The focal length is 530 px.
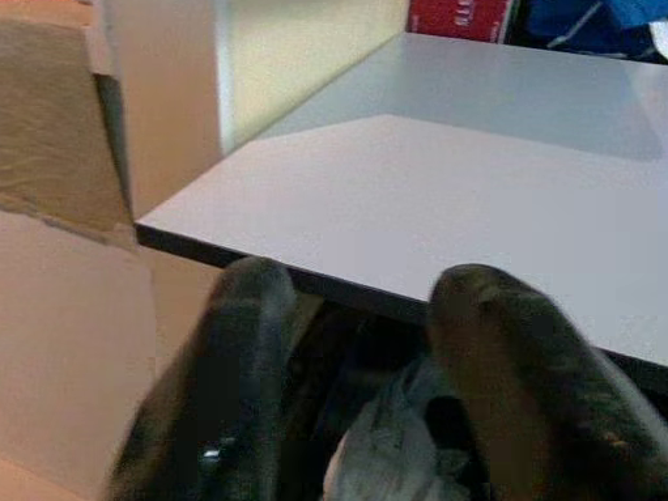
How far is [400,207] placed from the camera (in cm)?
35.0

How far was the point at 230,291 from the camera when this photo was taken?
83 mm

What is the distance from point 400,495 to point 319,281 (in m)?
0.49

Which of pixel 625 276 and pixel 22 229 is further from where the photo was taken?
pixel 22 229

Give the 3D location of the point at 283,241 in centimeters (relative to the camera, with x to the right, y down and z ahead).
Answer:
(-3.0, -0.5, 30.7)

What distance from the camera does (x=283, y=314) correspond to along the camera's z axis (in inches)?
3.29

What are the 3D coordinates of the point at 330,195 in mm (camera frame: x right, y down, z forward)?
(-3, -37, 357)

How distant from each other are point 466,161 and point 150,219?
0.24 meters

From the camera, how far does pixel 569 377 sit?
64 millimetres

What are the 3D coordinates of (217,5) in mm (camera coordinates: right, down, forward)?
(-78, -165, 352)

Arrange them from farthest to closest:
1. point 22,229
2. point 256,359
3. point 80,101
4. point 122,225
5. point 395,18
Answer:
point 395,18 > point 22,229 > point 122,225 > point 80,101 > point 256,359

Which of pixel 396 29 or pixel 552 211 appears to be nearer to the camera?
pixel 552 211

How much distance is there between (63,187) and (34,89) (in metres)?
0.10

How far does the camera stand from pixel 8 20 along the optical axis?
0.42m

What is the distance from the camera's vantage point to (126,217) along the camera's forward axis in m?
0.49

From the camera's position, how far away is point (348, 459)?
0.69m

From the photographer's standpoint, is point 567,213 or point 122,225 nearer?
point 567,213

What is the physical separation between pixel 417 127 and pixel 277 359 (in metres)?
0.43

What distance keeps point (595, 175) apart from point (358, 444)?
465 mm

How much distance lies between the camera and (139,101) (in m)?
0.41

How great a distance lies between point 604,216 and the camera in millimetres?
359

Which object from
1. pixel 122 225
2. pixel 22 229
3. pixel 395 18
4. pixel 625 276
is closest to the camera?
pixel 625 276

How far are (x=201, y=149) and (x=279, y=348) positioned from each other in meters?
0.36
